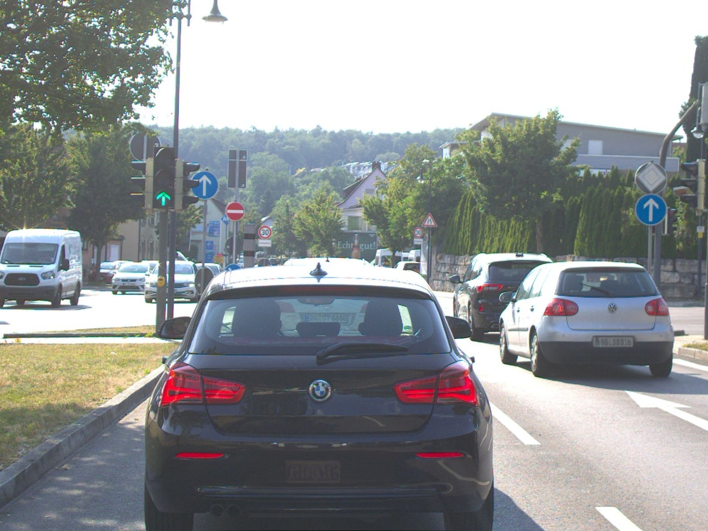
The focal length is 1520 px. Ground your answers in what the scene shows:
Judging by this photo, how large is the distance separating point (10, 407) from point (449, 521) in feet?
23.9

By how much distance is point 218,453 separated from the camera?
6815 mm

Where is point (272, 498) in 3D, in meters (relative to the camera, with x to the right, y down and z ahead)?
(-0.37, 1.04, 6.84)

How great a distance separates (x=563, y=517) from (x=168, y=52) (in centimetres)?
860

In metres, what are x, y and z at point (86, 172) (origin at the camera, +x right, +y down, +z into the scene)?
(-13.73, -4.74, 77.55)

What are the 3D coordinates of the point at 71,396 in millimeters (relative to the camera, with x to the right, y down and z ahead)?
(-2748, 1265, 14689)

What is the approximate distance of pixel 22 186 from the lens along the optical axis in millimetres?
74999

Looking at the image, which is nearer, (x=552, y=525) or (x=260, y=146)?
(x=552, y=525)

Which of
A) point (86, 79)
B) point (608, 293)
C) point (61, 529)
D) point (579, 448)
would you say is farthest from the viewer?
point (608, 293)

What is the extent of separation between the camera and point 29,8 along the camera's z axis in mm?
14228

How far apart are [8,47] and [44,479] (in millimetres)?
7649

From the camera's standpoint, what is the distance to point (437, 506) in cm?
692

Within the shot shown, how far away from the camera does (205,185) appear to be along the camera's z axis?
103 ft

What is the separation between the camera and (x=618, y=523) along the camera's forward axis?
857 centimetres

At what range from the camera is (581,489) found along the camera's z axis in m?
9.86

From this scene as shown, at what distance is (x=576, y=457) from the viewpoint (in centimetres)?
1143

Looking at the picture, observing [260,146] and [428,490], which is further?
[260,146]

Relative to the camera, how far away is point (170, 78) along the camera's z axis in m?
16.3

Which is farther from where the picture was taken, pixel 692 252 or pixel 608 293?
pixel 692 252

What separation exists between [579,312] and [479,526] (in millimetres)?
11320

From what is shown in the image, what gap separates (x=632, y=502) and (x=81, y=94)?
8.63 m

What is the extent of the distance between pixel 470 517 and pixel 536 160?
53851 mm

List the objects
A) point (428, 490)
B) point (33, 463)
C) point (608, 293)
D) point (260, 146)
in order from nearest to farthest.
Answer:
point (428, 490)
point (33, 463)
point (608, 293)
point (260, 146)
